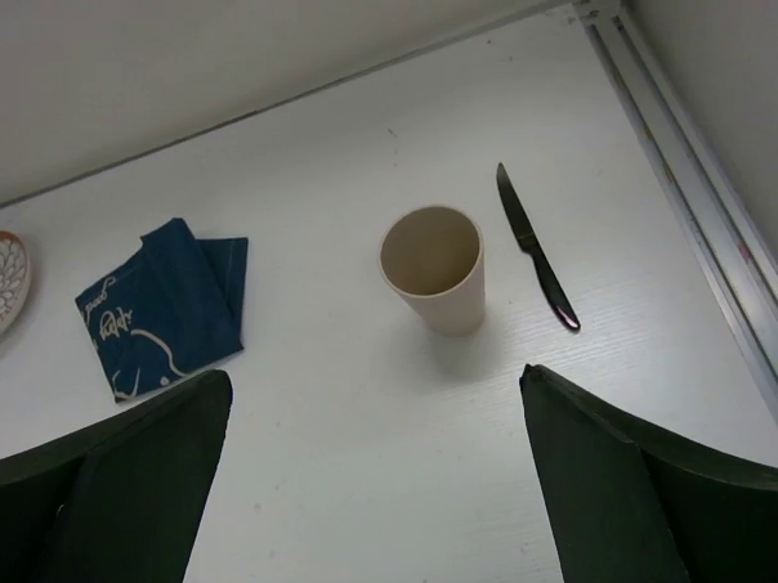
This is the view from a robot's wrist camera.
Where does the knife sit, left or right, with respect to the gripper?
Right
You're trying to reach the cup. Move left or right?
Right
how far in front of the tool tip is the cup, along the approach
10.1 inches
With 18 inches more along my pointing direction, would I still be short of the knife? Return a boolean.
False
